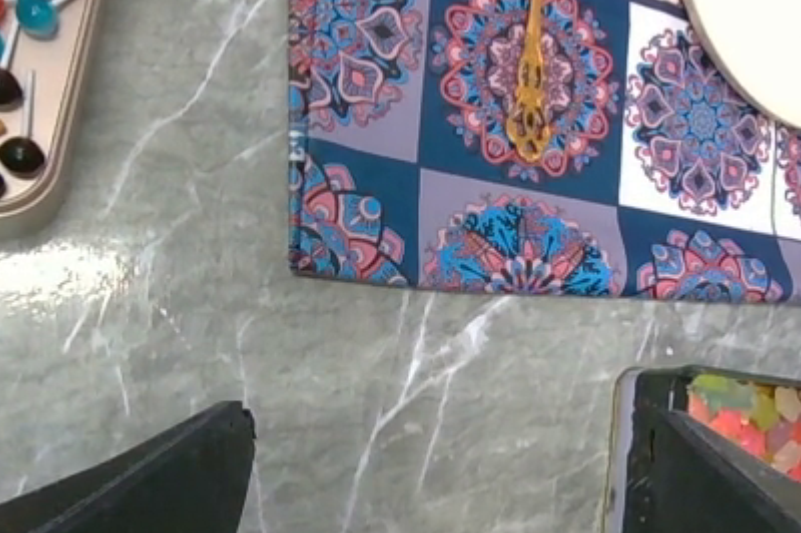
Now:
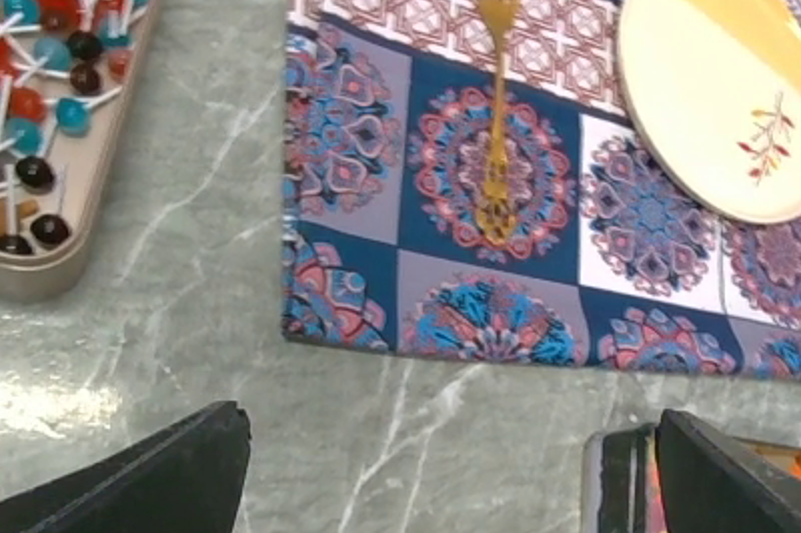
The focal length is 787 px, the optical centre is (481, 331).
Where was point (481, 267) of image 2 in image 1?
[511, 187]
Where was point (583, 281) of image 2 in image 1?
[623, 201]
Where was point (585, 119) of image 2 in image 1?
[634, 8]
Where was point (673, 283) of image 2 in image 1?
[721, 200]
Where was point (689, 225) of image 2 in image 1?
[742, 133]
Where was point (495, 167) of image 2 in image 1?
[530, 69]
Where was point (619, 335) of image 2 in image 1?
[660, 263]
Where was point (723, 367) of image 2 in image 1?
[769, 296]
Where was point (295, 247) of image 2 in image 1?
[303, 169]
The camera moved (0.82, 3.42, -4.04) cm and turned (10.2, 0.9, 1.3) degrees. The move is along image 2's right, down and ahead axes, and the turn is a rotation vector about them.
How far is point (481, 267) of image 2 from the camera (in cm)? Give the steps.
Match in image 1: (511, 187)
Lens distortion: small
Without the rotation = (511, 187) rotated by (-10.2, -0.9, -1.3) degrees = (497, 328)
Shift in y = 328 - 267 = 61 px
Pixels from centre = 328 - 331 = -3 px
Depth = (focal length · move down - pixels from centre · move ahead) / shift = (787 · 3.42 - (-3) · (-4.04)) / 61 = (2691.54 - 12.12) / 61 = 2679.42 / 61 = 43.9 cm
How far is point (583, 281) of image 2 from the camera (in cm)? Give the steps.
Match in image 1: (623, 201)
Lens distortion: small
Without the rotation = (623, 201) rotated by (-10.2, -0.9, -1.3) degrees = (607, 339)
Shift in y = 339 - 281 = 58 px
Pixels from centre = 339 - 331 = 8 px
Depth = (focal length · move down - pixels from centre · move ahead) / shift = (787 · 3.42 - 8 · (-4.04)) / 58 = (2691.54 - (-32.32)) / 58 = 2723.86 / 58 = 47.0 cm
